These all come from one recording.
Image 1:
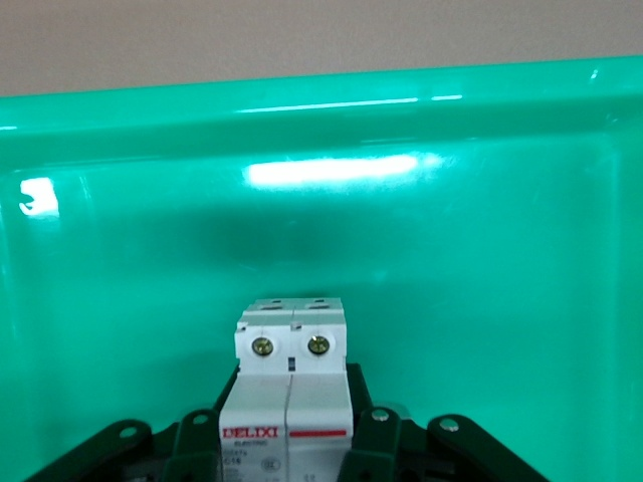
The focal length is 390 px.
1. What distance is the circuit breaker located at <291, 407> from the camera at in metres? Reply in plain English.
Roughly 0.110 m from the viewpoint.
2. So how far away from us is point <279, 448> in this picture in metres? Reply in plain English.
I'd estimate 0.105 m.
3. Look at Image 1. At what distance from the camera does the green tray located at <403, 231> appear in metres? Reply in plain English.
I'd estimate 0.182 m.
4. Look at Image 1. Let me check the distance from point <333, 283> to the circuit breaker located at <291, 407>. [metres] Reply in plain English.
Roughly 0.081 m.
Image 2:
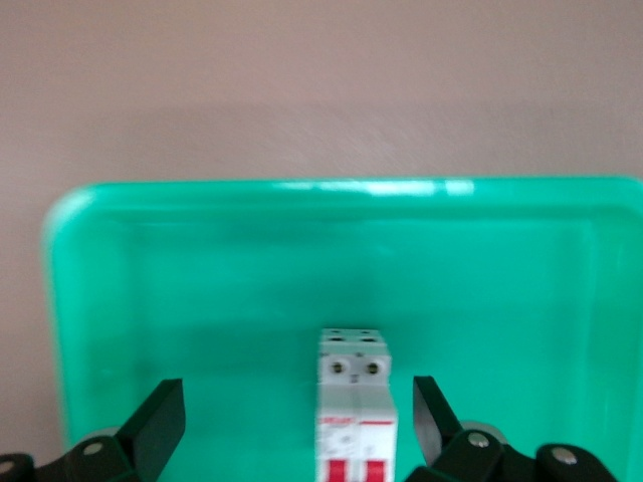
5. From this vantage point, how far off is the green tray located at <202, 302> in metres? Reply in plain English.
It's about 0.237 m away.
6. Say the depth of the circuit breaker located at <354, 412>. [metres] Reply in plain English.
About 0.179 m.
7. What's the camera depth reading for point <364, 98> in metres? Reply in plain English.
It's roughly 0.221 m from the lens.
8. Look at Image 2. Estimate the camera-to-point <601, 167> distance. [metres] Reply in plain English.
Depth: 0.226 m.
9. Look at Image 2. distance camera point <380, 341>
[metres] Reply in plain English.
Roughly 0.216 m.
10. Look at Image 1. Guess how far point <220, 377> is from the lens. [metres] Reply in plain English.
Roughly 0.188 m.
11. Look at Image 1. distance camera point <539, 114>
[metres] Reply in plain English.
Around 0.160 m.
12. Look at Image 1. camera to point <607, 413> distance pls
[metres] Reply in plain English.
Approximately 0.193 m.
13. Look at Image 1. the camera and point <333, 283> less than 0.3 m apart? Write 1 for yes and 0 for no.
1
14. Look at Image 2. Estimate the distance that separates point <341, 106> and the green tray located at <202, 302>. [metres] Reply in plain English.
Just about 0.143 m.
